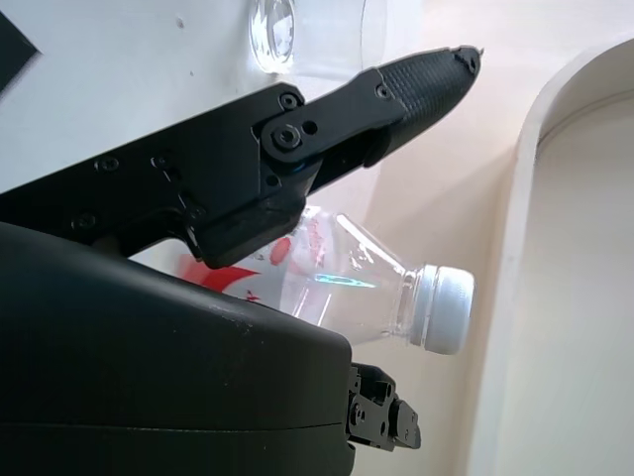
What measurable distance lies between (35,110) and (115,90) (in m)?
0.041

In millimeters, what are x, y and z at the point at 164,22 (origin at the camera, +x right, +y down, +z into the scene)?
(-86, -117, 208)

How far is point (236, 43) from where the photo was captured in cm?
27.1

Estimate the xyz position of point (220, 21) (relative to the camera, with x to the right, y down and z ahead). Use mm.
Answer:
(-68, -141, 251)

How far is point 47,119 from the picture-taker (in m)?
0.160

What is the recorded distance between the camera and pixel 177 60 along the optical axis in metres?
0.223

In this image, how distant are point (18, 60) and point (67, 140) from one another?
0.112 ft

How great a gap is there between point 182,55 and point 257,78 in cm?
8.6

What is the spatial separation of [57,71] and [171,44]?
0.237 feet

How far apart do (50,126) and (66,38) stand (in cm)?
3.7

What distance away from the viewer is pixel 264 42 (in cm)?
29.6

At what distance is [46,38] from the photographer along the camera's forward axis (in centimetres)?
15.3

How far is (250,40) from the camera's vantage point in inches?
11.27

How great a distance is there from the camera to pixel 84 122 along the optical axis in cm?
17.6

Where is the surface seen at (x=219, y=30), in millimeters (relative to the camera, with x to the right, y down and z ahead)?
(-69, -135, 251)

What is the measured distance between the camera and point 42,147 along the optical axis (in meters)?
0.160

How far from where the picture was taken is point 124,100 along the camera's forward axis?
0.194m

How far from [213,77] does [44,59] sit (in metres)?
0.113
